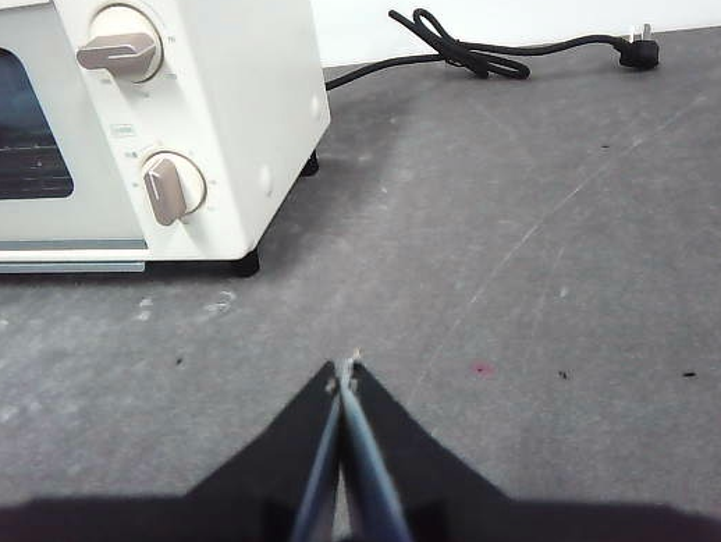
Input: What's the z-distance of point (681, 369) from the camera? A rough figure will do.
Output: 29 centimetres
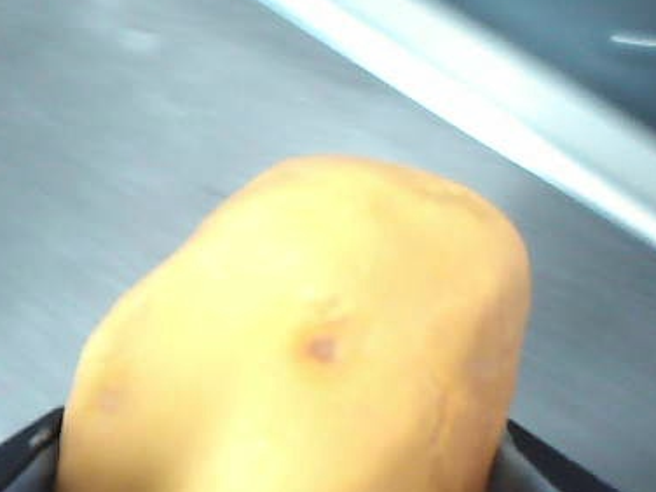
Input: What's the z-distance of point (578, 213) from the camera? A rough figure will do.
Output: 30 centimetres
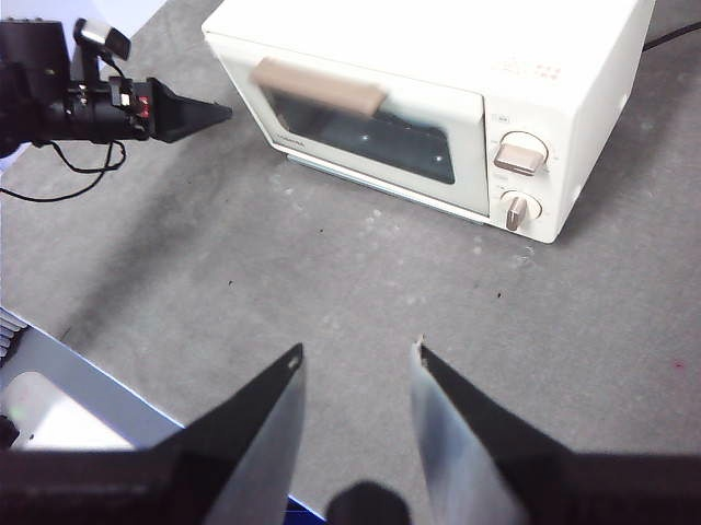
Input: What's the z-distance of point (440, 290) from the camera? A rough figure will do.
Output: 51 centimetres
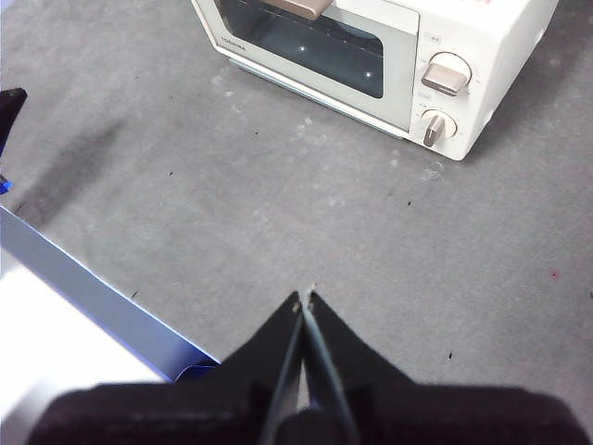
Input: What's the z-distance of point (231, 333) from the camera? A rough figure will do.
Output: 45 centimetres
